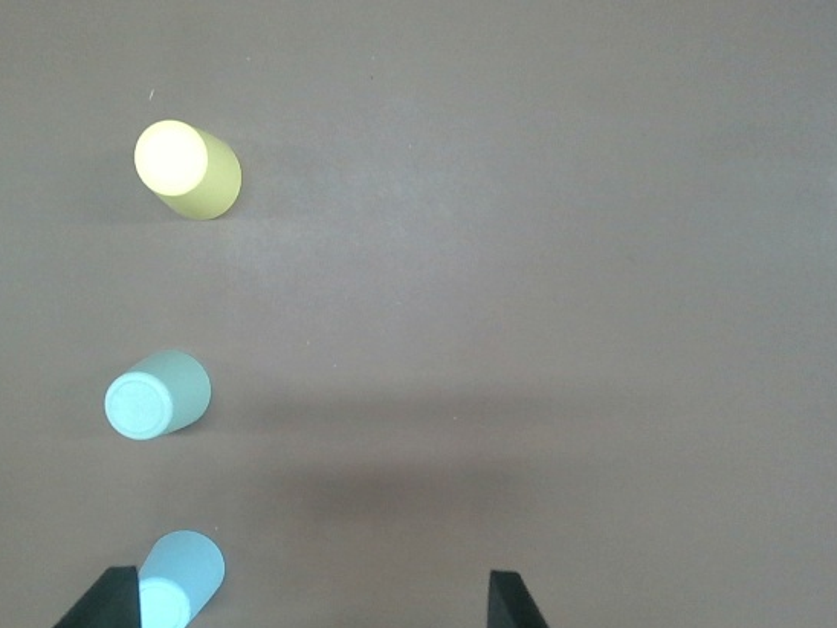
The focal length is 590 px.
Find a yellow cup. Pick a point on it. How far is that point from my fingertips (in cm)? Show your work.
Where the fingertips would meet: at (320, 584), depth ≈ 16.4 cm
Yellow cup: at (191, 168), depth ≈ 44.7 cm
Ahead = object depth − fingertip depth = 44.7 − 16.4 = 28.3 cm
Right of the fingertips ≈ -11.7 cm
Down from the fingertips ≈ -21.2 cm
Distance = √(ahead² + right² + down²) = √(28.3² + (-11.7)² + (-21.2)²) = 37.2 cm
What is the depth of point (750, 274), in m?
0.538
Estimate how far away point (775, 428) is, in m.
0.557
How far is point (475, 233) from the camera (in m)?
0.536
